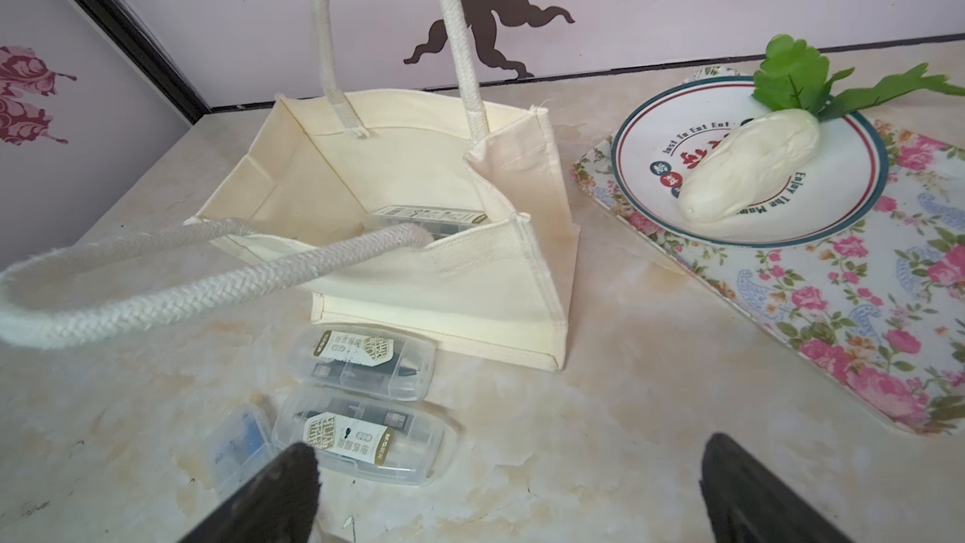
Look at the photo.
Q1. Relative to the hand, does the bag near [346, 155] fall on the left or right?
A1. left

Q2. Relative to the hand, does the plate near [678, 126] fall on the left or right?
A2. right

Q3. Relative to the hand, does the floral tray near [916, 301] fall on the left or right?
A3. right

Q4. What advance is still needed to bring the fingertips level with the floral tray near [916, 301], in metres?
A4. 0.151 m

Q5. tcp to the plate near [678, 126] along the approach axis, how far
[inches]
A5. 13.1 in

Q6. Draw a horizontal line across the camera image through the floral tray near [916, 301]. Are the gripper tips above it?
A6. no

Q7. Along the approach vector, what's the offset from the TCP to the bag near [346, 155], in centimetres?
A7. 26.7 cm

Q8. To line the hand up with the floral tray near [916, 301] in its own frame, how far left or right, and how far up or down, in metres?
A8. 0.263 m right, then 0.061 m down

